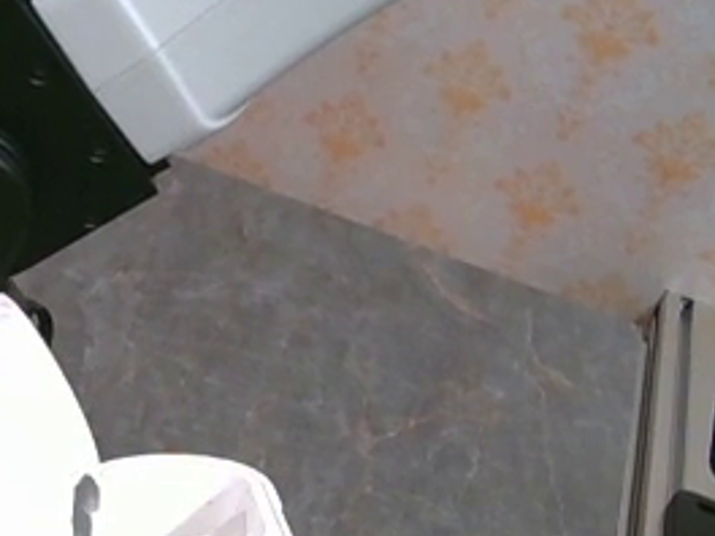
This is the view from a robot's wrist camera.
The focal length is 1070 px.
Q1. Work out how far the point at [36, 169] is from the camera's viewpoint. Use cm. Number only.
A1. 22.9

Q2. Depth reading at the point at [700, 177] in cm? Number only.
A2. 72.8

Q3. From the camera, how far is the point at [39, 491] in cm? Number only.
A3. 7.5

Q4. how far away is the point at [120, 12] from the camera in this shot
Use cm. Number only.
A4. 21.8

Q5. how far away is the point at [526, 269] from the camera in this shot
Use cm. Number only.
A5. 78.9

Q6. How far away does the point at [258, 1] sit from the point where this was shot in cm? Number only.
A6. 22.9

